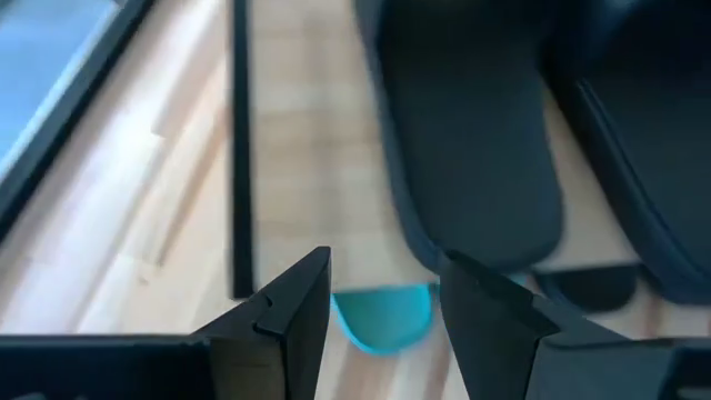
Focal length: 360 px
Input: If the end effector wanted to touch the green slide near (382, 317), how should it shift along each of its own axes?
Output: Right 1.0 centimeters, down 14.3 centimeters, forward 16.2 centimeters.
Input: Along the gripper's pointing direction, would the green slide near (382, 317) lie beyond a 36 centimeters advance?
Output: No.
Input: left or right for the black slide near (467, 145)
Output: Right.
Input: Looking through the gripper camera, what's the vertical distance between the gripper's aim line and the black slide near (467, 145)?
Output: Up 1.6 centimeters.
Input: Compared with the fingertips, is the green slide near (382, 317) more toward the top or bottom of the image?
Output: Bottom.
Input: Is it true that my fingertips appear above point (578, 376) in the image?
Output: Yes.
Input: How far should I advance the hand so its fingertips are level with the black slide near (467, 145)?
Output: Around 11.0 centimeters.
